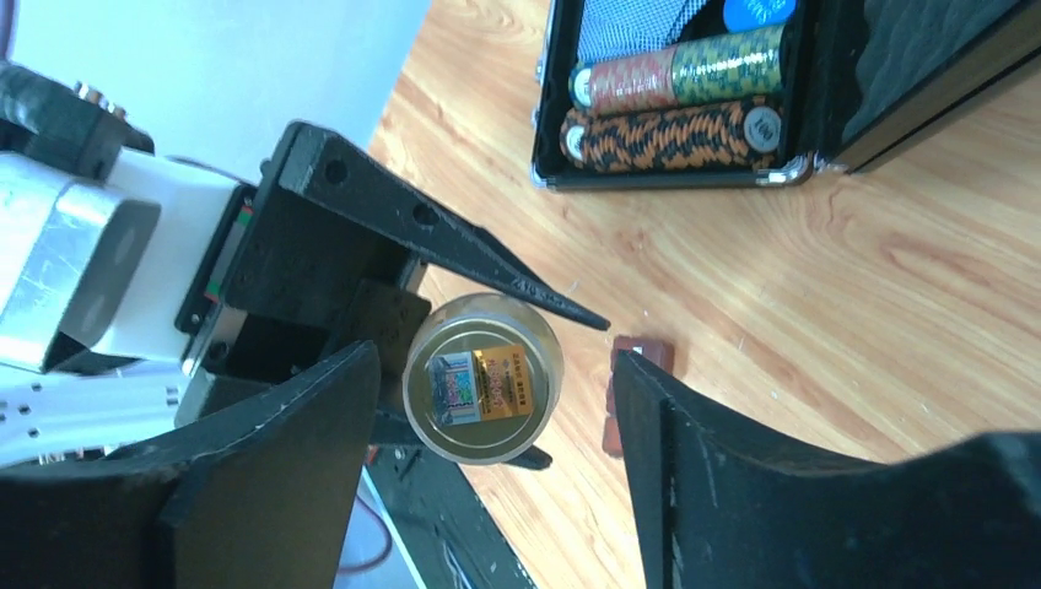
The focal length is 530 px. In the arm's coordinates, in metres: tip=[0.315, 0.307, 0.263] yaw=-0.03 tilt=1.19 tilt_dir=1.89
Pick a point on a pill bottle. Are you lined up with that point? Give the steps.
Pill bottle: pixel (486, 356)
Spot straight below the gripper: (494, 355)
Error right in the picture: about 0.007 m
Error up in the picture: about -0.001 m
Picture right, in the arm's axes = (cos(yaw), sin(yaw)) = (cos(-0.03), sin(-0.03)) = (1.000, -0.030)
Picture up, in the arm's axes = (-sin(yaw), cos(yaw)) = (0.030, 1.000)
Move = error right * picture right + error up * picture up = 0.007 * (1.000, -0.030) + (-0.001) * (0.030, 1.000) = (0.007, -0.001) m
Goal = tip + move = (0.315, 0.307) + (0.007, -0.001) = (0.322, 0.306) m
Length of the move = sqrt(0.007^2 + (-0.001)^2) = 0.007 m
Lined up (within 0.02 m)? 0.007 < 0.02, so yes
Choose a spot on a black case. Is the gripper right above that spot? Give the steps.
Black case: pixel (959, 70)
Spot straight below the gripper: (494, 355)
Error right in the picture: about 0.109 m
Error up in the picture: about 0.085 m
Picture right, in the arm's axes = (cos(yaw), sin(yaw)) = (cos(-0.03), sin(-0.03)) = (1.000, -0.030)
Picture up, in the arm's axes = (-sin(yaw), cos(yaw)) = (0.030, 1.000)
Move = error right * picture right + error up * picture up = 0.109 * (1.000, -0.030) + 0.085 * (0.030, 1.000) = (0.112, 0.082) m
Goal = tip + move = (0.315, 0.307) + (0.112, 0.082) = (0.427, 0.389) m
Length of the move = sqrt(0.112^2 + 0.082^2) = 0.139 m
Lined up (within 0.02 m)? 0.139 >= 0.02, so no
